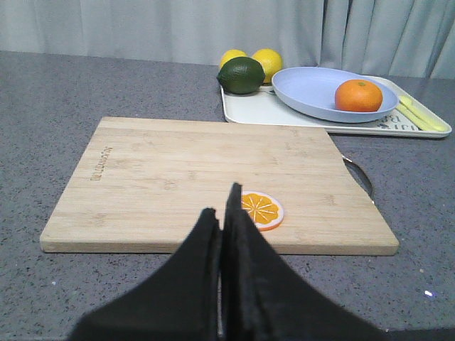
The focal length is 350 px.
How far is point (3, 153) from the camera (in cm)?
43.2
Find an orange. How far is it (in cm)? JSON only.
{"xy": [357, 95], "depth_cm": 55.9}
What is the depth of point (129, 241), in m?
0.309
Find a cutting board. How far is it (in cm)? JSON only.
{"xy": [144, 179], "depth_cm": 38.5}
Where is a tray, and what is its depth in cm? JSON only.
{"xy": [261, 108], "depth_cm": 61.4}
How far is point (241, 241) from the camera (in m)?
0.094
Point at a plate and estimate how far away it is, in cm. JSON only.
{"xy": [307, 89], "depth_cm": 71.6}
